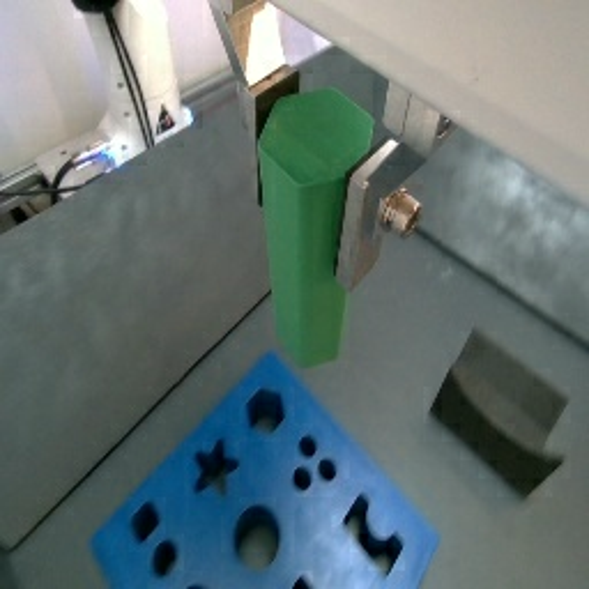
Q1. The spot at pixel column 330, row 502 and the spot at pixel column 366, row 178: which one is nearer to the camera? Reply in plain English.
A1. The spot at pixel column 366, row 178 is closer to the camera.

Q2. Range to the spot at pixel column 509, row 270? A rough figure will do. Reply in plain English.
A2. Estimated at 0.55 meters.

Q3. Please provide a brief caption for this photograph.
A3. Robot gripper performing a peg insertion task

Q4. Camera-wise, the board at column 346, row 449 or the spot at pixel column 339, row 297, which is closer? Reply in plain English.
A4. The spot at pixel column 339, row 297 is closer.

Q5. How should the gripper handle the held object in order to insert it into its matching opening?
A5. Keep it upright, align its six sides with the hexagonal hole, and lower it gently.

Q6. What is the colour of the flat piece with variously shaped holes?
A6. Blue

